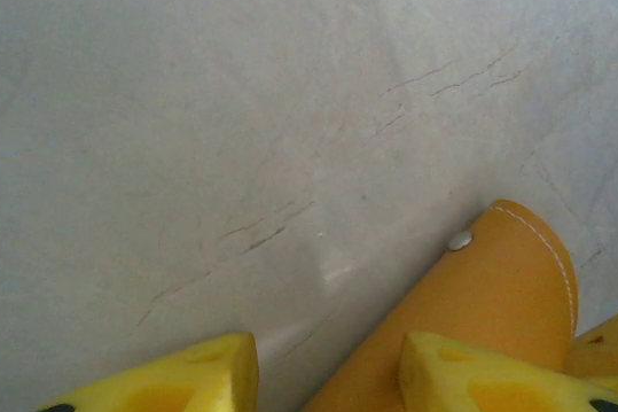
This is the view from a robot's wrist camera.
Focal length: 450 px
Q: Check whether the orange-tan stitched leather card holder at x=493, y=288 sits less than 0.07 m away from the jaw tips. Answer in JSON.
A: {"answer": true}
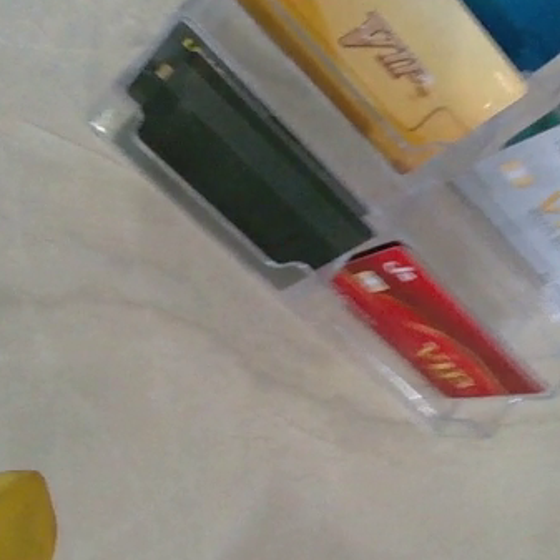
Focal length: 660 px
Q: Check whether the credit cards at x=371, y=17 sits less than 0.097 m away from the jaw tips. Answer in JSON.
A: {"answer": false}
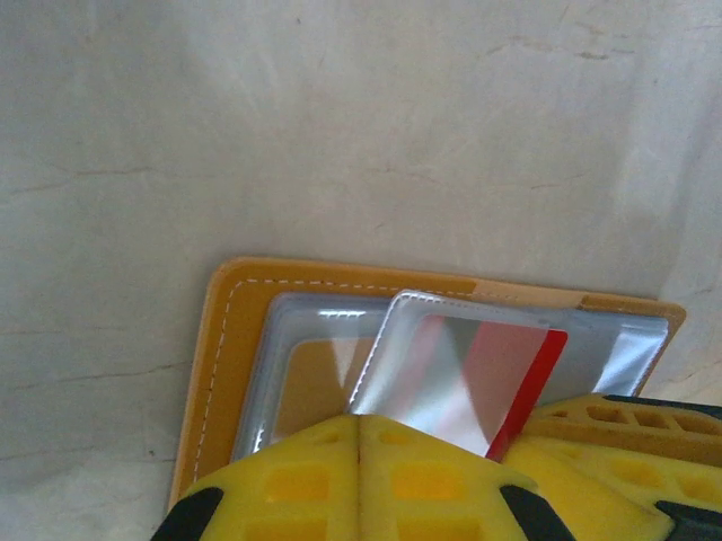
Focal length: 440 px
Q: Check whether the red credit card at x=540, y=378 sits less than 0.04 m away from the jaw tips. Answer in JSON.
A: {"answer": false}
